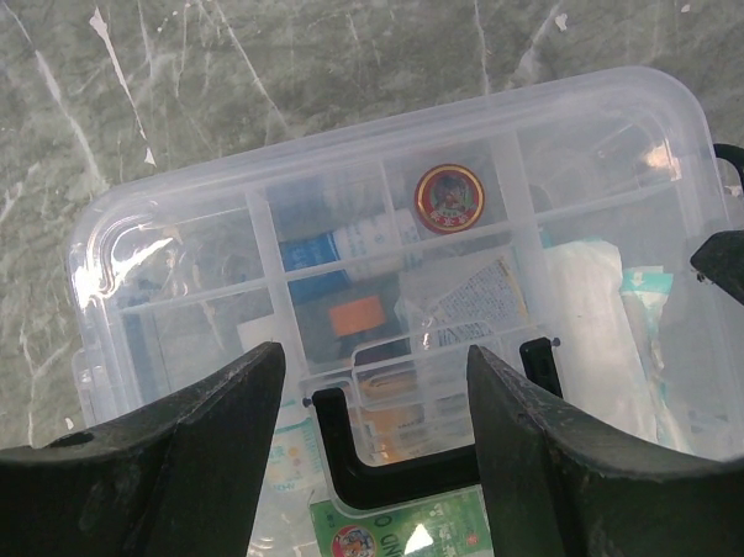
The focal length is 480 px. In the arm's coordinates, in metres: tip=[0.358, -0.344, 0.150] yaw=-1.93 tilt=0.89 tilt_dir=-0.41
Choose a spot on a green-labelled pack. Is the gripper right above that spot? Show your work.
Green-labelled pack: pixel (365, 551)
Spot straight below the gripper: (395, 355)
Offset right in the picture ~ -0.010 m
Offset up in the picture ~ -0.066 m
Picture right, in the arm's axes = (cos(yaw), sin(yaw)) = (cos(-1.93), sin(-1.93)) = (-0.352, -0.936)
Picture up, in the arm's axes = (-sin(yaw), cos(yaw)) = (0.936, -0.352)
Move = offset right * picture right + offset up * picture up = -0.010 * (-0.352, -0.936) + (-0.066) * (0.936, -0.352) = (-0.058, 0.033) m
Goal = tip + move = (0.358, -0.344) + (-0.058, 0.033) = (0.300, -0.311) m
Distance to move = sqrt((-0.058)**2 + 0.033**2) = 0.067 m
Lined up (within 0.02 m)? 0.067 >= 0.02, so no
